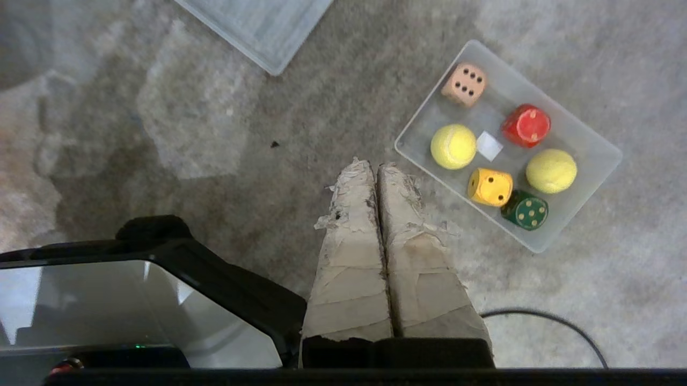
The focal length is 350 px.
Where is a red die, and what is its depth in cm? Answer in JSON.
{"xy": [526, 126], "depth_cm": 48.0}
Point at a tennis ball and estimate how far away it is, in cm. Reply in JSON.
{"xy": [454, 141], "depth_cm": 48.1}
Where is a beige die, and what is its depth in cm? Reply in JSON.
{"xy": [466, 83], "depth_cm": 47.7}
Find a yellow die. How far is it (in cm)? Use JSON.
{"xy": [490, 186], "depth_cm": 49.4}
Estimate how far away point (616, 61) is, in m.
0.51
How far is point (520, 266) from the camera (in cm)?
56.5
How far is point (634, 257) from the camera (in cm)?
55.1
